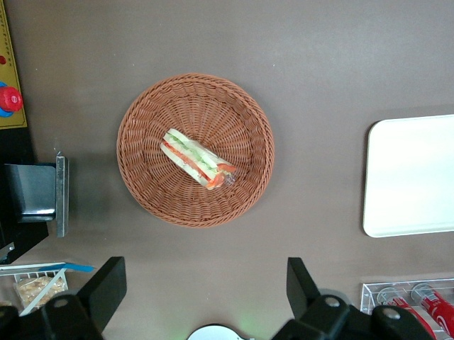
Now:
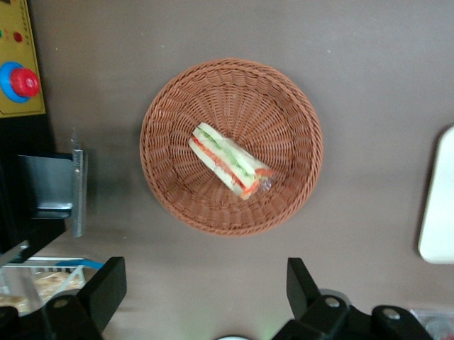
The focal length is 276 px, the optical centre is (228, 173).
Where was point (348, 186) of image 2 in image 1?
[300, 177]
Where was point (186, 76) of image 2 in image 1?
[154, 89]
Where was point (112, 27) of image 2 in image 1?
[87, 50]
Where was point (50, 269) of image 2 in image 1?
[33, 275]
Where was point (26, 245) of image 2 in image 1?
[13, 247]
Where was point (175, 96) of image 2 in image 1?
[146, 107]
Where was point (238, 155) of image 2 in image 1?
[203, 153]
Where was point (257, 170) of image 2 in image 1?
[219, 164]
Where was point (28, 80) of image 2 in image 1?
[12, 97]
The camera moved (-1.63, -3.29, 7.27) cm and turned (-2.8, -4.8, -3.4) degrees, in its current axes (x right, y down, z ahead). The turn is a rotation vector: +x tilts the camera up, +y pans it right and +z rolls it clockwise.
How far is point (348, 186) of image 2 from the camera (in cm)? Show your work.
Match in image 1: (300, 177)
Lens distortion: small
Without the rotation = (300, 177) rotated by (2.8, 4.8, 3.4) degrees = (325, 169)
Parallax in x = 325 - 348 = -23 px
Pixels from centre = 325 - 228 = 97 px
Depth = (focal length * move right - pixels from centre * move ahead) / parallax = (276 * (-1.63) - 97 * 7.27) / (-23) = (-449.88 - 705.19) / (-23) = -1155.07 / (-23) = 50.2 cm
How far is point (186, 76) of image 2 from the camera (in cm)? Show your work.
Match in image 1: (154, 89)
Lens distortion: small
Without the rotation = (154, 89) rotated by (2.8, 4.8, 3.4) degrees = (183, 72)
Parallax in y = 72 - 76 = -4 px, too small to triangulate
Depth ~ 40.8 cm
